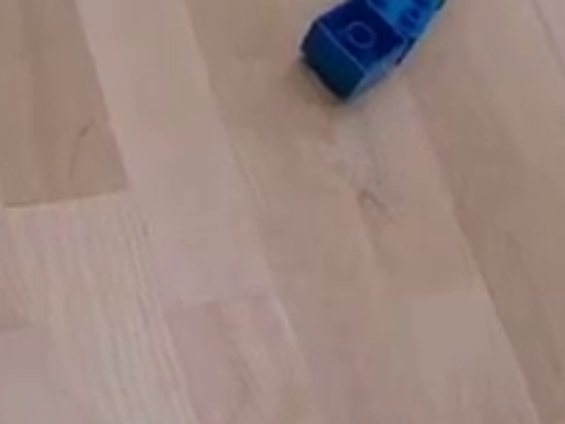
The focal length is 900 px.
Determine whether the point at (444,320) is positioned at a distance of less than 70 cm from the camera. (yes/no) Yes.
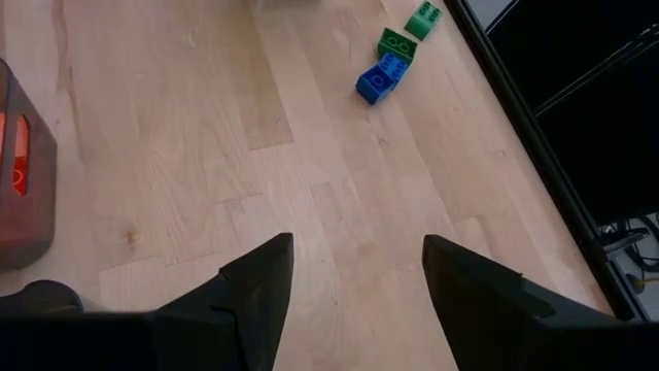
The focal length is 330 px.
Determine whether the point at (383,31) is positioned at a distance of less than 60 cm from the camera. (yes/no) Yes.
